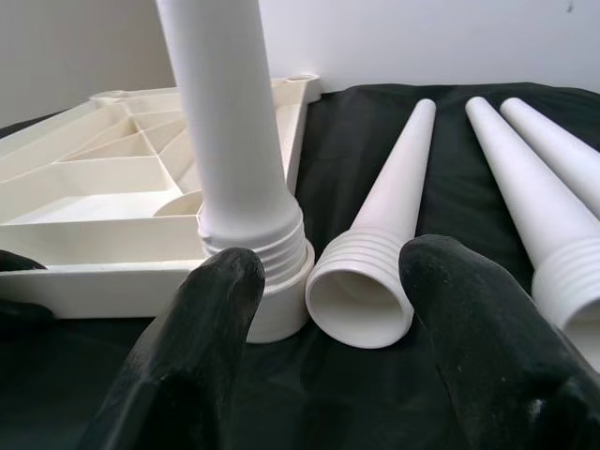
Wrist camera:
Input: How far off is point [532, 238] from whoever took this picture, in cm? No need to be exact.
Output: 20 centimeters
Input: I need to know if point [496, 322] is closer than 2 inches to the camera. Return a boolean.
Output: false
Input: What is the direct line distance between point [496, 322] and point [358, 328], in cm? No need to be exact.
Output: 12 centimeters
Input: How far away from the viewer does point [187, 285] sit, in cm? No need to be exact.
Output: 8 centimeters
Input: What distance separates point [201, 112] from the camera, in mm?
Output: 145 millimeters
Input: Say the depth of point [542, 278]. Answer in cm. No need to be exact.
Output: 17 centimeters
